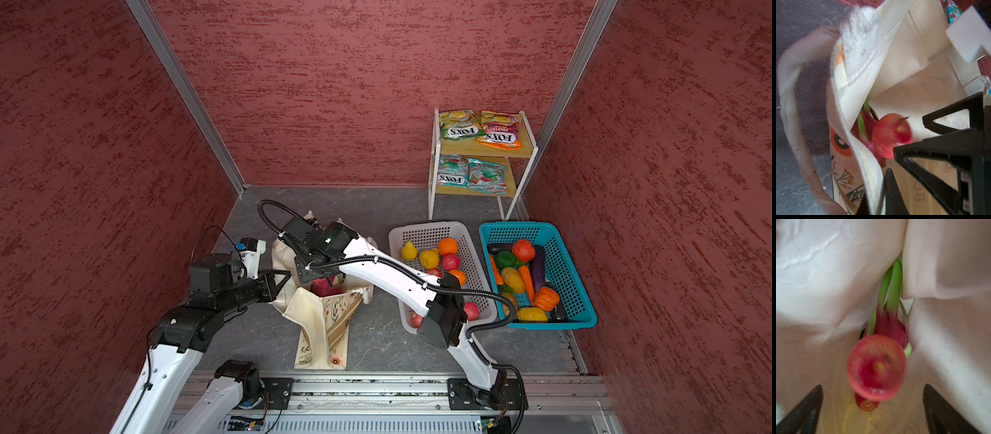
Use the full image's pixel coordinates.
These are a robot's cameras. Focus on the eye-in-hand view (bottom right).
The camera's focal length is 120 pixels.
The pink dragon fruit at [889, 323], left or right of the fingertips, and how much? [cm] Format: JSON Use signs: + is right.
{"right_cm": 3.0}
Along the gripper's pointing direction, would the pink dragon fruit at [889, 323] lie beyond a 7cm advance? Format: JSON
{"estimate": true}
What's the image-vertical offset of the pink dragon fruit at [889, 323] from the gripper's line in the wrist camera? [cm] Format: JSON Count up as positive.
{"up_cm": 0.2}
